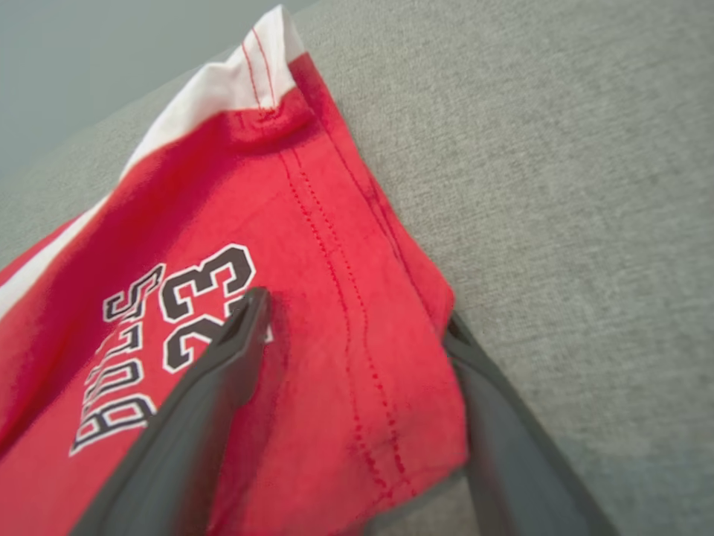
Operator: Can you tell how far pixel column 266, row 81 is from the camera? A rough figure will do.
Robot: 12 cm
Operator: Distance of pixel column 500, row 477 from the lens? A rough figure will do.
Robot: 6 cm
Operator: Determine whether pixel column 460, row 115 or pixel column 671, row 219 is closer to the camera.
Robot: Pixel column 671, row 219
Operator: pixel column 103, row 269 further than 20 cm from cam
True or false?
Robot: False
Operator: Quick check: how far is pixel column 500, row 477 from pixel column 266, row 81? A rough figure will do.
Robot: 12 cm
